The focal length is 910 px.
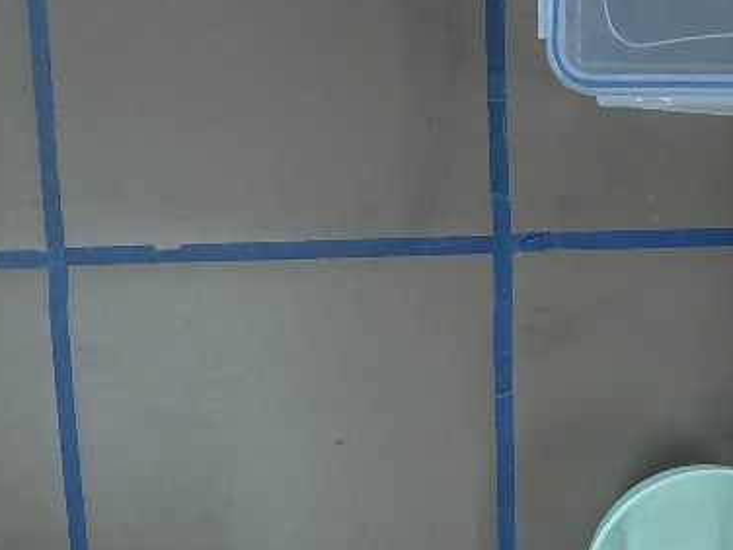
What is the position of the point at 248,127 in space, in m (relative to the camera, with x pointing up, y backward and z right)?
(0.081, -0.508, -0.064)

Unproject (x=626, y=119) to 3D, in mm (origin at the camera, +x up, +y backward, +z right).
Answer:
(85, -486, 142)

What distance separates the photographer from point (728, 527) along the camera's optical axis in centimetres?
49.3

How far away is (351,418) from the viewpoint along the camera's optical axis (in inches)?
20.21

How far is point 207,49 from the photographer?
507mm

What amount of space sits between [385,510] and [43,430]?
0.200 m

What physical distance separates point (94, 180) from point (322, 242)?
0.131 metres

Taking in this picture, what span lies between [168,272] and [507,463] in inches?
8.62

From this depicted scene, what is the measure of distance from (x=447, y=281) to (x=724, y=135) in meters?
0.171

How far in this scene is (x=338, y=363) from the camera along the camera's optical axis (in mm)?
512

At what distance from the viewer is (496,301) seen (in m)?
0.501

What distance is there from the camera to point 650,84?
1.353ft

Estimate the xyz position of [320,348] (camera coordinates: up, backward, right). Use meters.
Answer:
(-0.041, -0.512, -0.025)

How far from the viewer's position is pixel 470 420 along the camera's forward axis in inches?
19.96

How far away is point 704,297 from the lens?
48.9 centimetres

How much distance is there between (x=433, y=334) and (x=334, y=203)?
91mm

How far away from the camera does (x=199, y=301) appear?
51.7cm

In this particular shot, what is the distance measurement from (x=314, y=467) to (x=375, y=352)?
7.5cm
